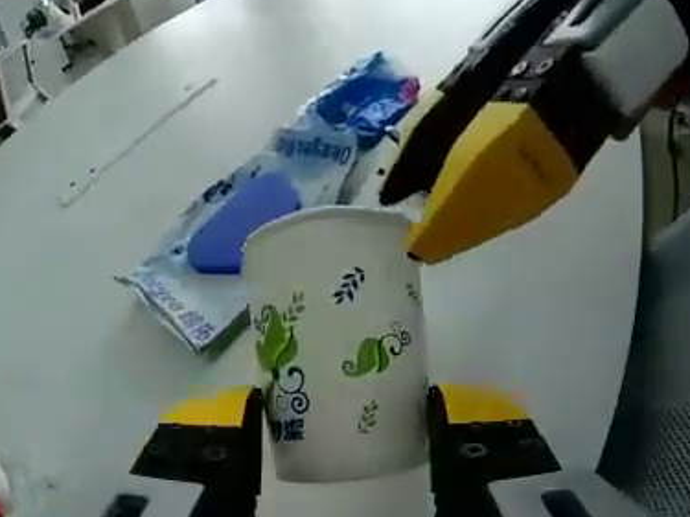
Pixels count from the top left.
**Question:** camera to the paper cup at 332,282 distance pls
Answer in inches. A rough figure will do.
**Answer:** around 4 inches

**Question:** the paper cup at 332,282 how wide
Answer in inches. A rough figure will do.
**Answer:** around 2 inches

